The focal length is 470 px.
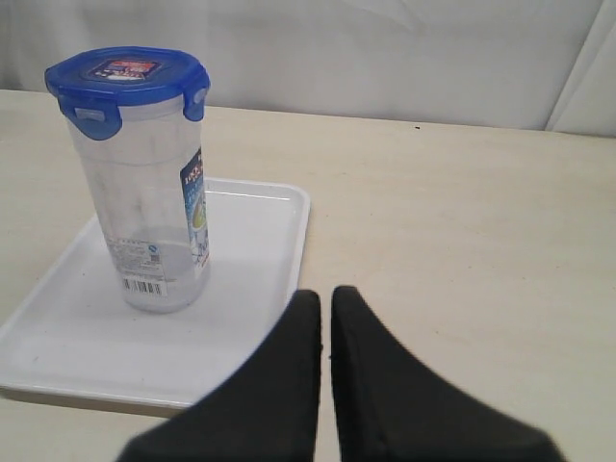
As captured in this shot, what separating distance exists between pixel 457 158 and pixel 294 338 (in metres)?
0.623

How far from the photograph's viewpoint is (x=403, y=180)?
606mm

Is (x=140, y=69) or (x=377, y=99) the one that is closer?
(x=140, y=69)

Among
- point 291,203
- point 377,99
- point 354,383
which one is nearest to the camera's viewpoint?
point 354,383

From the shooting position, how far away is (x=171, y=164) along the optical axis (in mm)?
305

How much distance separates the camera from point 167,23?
0.700 metres

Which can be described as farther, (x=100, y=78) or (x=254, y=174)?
(x=254, y=174)

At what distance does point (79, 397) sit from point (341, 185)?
36.3cm

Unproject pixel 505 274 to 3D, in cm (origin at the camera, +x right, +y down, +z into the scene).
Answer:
(19.7, 6.2, 47.4)

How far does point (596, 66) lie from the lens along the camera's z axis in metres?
0.670

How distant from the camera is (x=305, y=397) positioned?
2.67 inches

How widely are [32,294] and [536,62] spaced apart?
27.18 inches

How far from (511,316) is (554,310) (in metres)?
0.044

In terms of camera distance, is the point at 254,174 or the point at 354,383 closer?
the point at 354,383

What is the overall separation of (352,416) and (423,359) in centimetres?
33.2

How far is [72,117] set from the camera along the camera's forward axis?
10.38 inches

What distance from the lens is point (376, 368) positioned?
77 mm

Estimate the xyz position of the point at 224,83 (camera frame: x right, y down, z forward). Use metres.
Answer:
(-0.131, -0.206, 0.761)

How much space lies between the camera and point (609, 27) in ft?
2.097

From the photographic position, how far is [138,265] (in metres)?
0.362

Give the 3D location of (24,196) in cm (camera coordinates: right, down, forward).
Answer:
(-30.7, -1.6, 52.1)

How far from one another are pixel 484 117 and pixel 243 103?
1.275 feet

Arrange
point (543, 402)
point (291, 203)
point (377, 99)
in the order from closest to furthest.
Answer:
point (543, 402) < point (291, 203) < point (377, 99)
